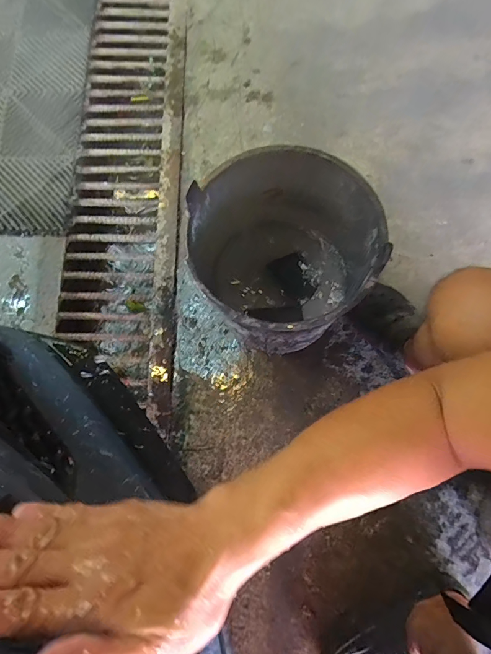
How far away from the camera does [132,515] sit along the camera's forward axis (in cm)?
26.6

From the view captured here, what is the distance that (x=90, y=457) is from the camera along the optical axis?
523 mm

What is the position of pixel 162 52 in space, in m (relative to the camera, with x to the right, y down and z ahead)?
(-0.224, -0.744, 1.026)

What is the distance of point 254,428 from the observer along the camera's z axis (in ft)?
2.538

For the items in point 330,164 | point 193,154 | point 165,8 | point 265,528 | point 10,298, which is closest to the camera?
point 265,528

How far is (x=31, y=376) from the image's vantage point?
548 mm

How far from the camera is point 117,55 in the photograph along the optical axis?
1014 mm

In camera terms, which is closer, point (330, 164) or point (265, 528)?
point (265, 528)

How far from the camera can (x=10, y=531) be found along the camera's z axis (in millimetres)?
236

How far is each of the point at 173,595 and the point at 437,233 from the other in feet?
2.933

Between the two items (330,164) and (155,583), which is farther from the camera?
(330,164)

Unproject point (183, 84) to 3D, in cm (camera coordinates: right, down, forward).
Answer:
(-16.4, -64.4, 100.6)

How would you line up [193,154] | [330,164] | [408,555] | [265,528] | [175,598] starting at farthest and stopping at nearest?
[193,154] > [408,555] > [330,164] > [265,528] > [175,598]

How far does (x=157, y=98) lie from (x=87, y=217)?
0.379m

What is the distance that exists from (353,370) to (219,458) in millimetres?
328

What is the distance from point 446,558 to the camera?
0.702 metres

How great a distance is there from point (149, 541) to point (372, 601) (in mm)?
632

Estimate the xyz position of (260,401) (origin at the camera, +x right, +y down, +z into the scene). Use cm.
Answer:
(3.1, 15.3, 78.2)

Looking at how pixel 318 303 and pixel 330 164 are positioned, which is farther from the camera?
pixel 318 303

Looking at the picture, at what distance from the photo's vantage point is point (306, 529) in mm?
271

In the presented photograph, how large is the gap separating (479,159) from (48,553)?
3.758 ft

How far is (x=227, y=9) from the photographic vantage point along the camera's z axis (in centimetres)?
104.4

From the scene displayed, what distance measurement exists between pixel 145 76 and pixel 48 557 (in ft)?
3.708
